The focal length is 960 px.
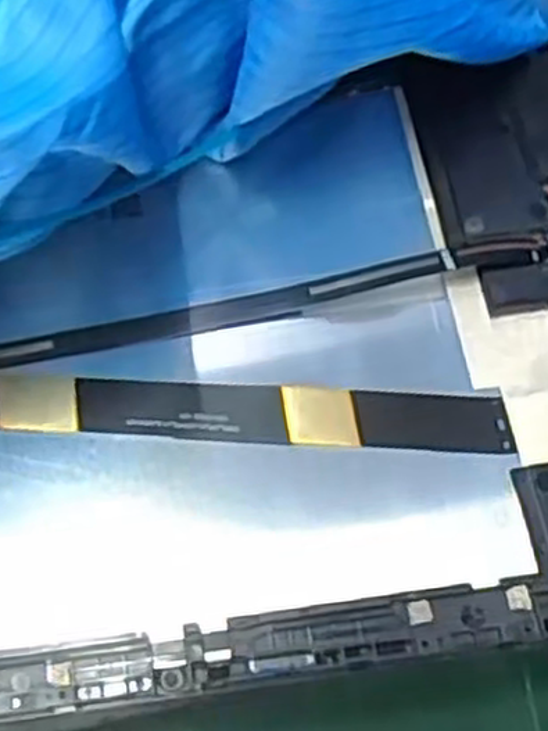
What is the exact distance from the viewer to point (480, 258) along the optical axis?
232 millimetres

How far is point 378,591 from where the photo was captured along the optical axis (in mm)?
197

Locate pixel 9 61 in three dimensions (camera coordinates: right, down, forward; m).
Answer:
(-0.046, -0.051, 0.169)

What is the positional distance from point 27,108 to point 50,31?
1.8cm

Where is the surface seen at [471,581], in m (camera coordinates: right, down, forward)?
(0.040, 0.045, 0.198)

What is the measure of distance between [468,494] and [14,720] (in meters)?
0.106

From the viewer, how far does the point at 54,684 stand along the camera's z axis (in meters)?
0.184

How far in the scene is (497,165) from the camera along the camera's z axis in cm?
24.7

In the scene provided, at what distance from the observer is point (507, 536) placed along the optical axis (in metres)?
0.203

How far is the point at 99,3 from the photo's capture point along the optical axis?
0.574ft

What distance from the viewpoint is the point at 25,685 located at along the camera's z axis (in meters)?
0.184

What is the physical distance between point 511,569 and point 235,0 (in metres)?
0.134

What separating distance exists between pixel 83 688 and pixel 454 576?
0.261ft

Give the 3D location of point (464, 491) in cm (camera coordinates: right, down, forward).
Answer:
(4.1, 2.8, 20.9)

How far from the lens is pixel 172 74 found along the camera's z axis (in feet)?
0.713

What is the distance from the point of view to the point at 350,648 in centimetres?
18.9

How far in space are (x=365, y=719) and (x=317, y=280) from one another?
0.333 feet
